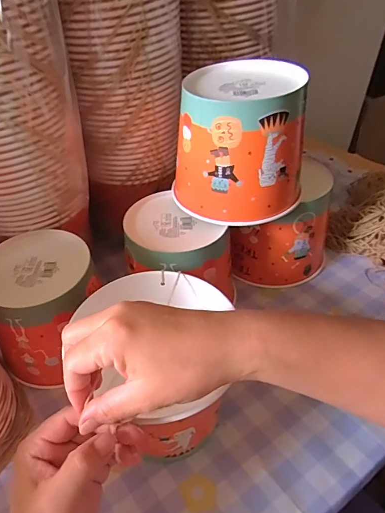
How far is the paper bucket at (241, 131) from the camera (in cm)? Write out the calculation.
Opposite edges: (242, 58), (242, 225)
Physical size ≈ 19.7 cm
Size in pixels = 225 - 58 = 167 px
Focal length ≈ 370 px
Depth = focal length · physical size / size in pixels = 370 · 19.7 / 167 = 43.6 cm
